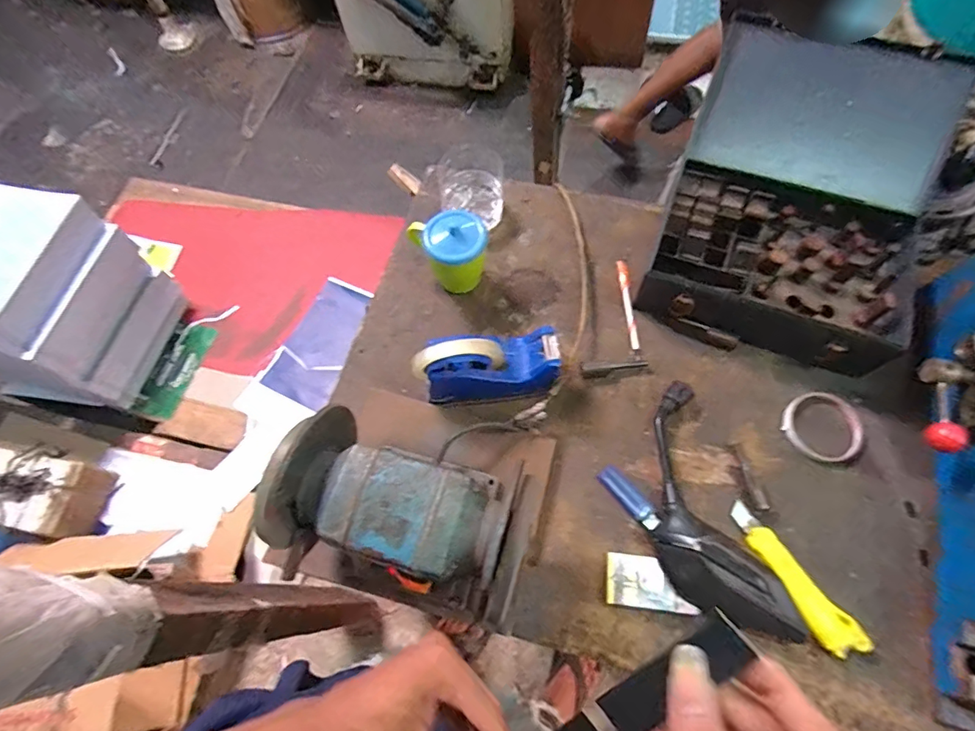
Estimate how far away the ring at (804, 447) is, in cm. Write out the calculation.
Edges: (779, 429), (864, 429)
True size across the line of sight ≈ 10.0 cm
Size in the image = 864 - 779 = 85 px
Focal length ≈ 490 px
Depth = focal length × true size / size in the image = 490 × 10.0 / 85 = 57.6 cm
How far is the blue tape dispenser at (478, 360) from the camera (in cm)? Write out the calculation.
Edges: (413, 373), (561, 356)
True size across the line of sight ≈ 17.1 cm
Size in the image = √((561 - 413)² + (373 - 356)²) = 149 px
Depth = focal length × true size / size in the image = 490 × 17.1 / 149 = 56.2 cm
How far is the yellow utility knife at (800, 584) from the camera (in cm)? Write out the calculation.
Edges: (732, 506), (869, 653)
True size across the line of sight ≈ 21.0 cm
Size in the image = √((869 - 732)² + (653 - 506)²) = 201 px
Depth = focal length × true size / size in the image = 490 × 21.0 / 201 = 51.2 cm
